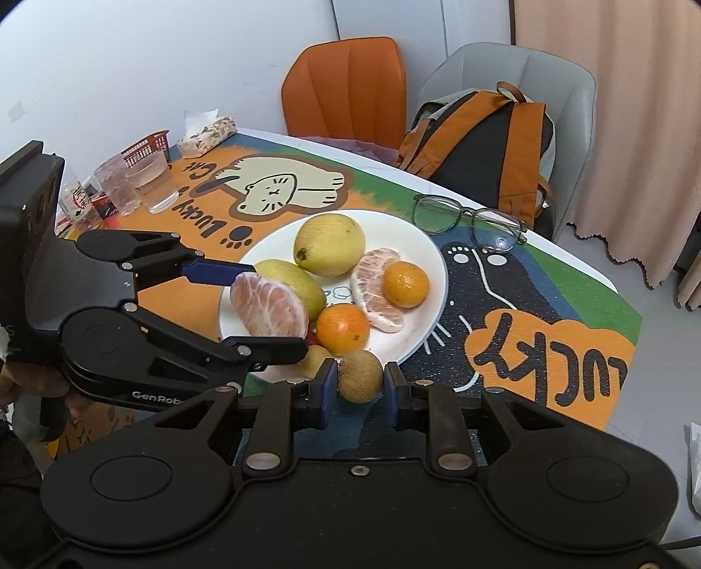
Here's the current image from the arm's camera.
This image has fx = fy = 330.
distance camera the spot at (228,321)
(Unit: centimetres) It's roughly 27.5 cm from the lens.
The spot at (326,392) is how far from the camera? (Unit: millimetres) 105 mm.
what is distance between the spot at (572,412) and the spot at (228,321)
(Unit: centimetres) Estimated: 30.0 cm.
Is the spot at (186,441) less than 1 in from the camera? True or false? false
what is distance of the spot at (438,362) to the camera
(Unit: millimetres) It's 258 mm away.
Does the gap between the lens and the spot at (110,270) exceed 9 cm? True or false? true
